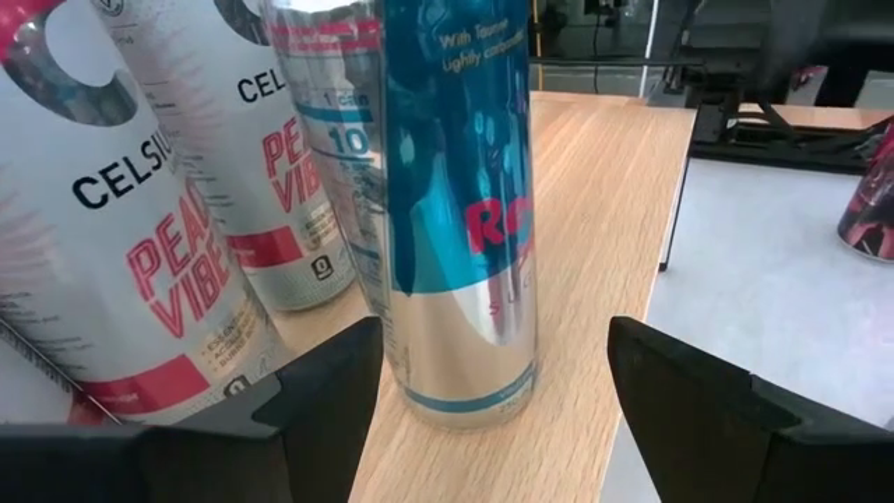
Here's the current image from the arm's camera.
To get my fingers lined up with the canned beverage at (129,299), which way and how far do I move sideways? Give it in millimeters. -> Left: 93 millimeters.
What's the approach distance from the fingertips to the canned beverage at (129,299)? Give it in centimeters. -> ~0.8 centimeters.
